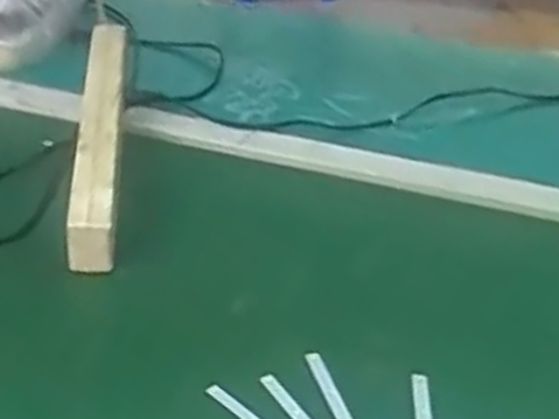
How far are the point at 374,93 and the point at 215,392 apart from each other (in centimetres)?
47.0

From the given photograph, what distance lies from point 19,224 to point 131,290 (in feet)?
0.429

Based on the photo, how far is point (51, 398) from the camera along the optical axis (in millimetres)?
560

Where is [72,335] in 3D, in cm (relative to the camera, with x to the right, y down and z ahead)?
(-15.0, 9.2, 61.2)

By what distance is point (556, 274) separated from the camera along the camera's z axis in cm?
73.7

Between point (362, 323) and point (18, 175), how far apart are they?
1.099ft

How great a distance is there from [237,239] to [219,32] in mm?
423

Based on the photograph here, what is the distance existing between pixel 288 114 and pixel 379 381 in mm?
365

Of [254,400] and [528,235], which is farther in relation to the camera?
[528,235]

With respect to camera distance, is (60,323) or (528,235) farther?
(528,235)

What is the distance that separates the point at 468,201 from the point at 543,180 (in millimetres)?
87

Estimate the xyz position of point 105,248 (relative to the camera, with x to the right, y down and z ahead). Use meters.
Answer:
(-0.135, 0.030, 0.660)

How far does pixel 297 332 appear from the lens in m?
0.645

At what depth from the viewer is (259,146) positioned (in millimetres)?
856

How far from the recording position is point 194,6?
1123 millimetres

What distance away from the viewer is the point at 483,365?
64.7cm

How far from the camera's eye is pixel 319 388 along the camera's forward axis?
0.601 m

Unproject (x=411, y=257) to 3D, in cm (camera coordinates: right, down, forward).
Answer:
(10.0, 3.9, 71.8)

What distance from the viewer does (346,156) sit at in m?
0.860

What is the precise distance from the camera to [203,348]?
24.25 inches
